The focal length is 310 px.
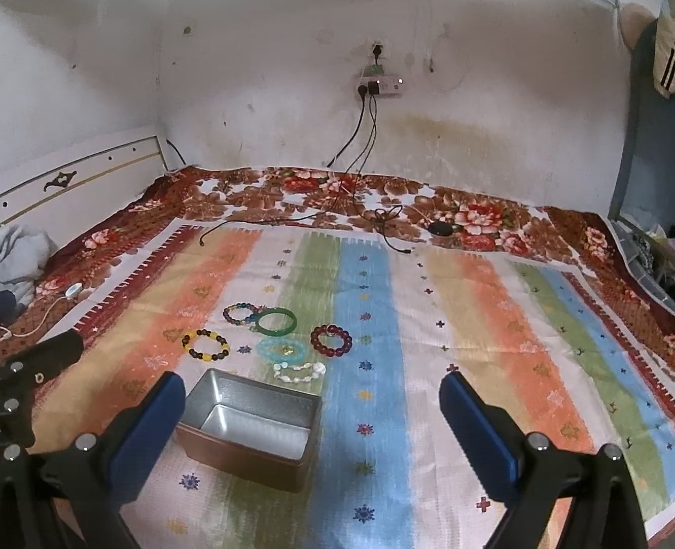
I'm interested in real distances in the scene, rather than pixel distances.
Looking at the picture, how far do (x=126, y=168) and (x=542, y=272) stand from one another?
5.013 ft

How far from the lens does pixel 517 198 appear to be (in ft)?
3.688

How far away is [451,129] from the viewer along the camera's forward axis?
3.446ft

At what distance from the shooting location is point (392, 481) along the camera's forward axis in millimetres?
290

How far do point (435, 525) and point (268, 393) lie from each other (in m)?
0.247

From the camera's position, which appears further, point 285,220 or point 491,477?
point 285,220

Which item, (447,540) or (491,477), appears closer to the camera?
(491,477)

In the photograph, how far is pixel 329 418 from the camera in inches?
14.51

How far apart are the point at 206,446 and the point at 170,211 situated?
88.1 centimetres

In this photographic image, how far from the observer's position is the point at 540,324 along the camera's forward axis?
1.899ft

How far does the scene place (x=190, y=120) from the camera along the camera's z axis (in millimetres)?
1156

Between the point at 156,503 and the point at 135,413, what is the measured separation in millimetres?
283

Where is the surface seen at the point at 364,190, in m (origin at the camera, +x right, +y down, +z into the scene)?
(0.103, -0.312, 1.123)

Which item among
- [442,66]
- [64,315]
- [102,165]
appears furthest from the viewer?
[442,66]

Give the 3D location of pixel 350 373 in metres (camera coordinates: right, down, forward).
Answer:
(0.021, 0.145, 0.442)

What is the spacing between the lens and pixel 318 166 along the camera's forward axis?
120.9 centimetres

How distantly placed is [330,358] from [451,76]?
109.5 centimetres

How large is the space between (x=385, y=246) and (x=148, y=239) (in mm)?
661

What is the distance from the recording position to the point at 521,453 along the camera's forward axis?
0.207ft

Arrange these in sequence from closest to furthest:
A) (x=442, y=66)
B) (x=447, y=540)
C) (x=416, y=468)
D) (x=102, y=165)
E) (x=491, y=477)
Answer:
(x=491, y=477)
(x=447, y=540)
(x=416, y=468)
(x=102, y=165)
(x=442, y=66)

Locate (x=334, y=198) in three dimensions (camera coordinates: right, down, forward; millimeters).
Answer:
(-7, -270, 1082)

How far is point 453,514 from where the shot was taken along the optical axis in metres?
0.250

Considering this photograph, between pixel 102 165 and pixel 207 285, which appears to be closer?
pixel 207 285
